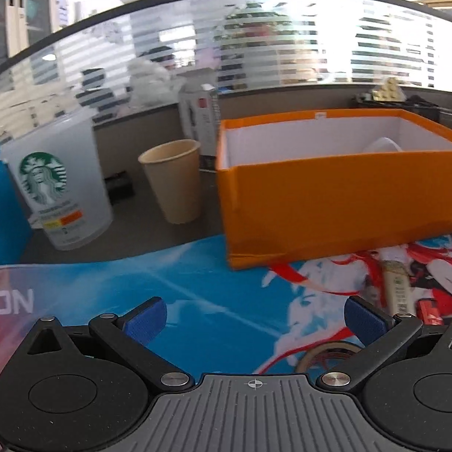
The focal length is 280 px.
### For a 5 inches opening, is the paper cup near column 170, row 164 narrow enough? Write 1 for yes and 0 for no.
1

### Can you tell me whether the orange-rimmed box or the green logo is closer to the camera?
The orange-rimmed box

